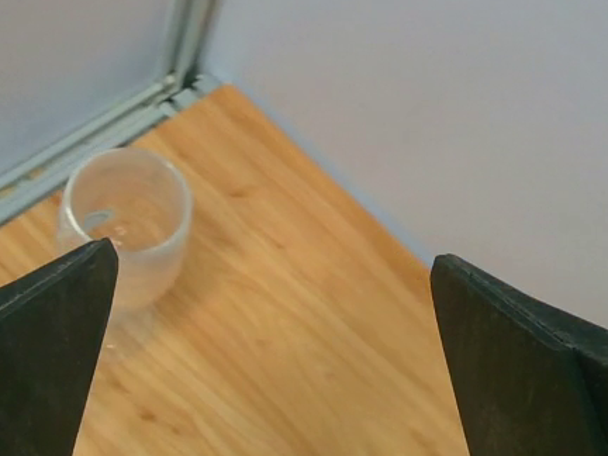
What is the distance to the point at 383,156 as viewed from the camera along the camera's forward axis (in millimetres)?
484

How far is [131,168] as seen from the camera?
0.870 feet

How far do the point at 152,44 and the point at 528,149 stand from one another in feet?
1.116

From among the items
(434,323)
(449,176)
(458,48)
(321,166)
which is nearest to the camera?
(458,48)

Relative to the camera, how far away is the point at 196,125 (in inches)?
19.90

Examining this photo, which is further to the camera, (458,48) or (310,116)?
(310,116)

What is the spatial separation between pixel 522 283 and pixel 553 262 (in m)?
0.039

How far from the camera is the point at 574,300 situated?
1.489ft

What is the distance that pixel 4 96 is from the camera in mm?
389

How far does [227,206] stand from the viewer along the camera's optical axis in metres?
0.480

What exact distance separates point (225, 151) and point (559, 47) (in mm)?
286

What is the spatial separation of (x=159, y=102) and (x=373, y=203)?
0.231m

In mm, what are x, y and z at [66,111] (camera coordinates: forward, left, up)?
(467, 209, 102)

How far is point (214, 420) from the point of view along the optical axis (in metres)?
0.397

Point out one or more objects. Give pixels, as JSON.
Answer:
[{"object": "loose clear glass", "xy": [125, 224]}]

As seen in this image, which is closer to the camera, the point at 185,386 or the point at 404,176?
the point at 185,386

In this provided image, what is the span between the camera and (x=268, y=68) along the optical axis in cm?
50.3

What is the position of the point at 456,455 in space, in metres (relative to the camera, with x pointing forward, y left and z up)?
(0.453, -0.121, -0.180)
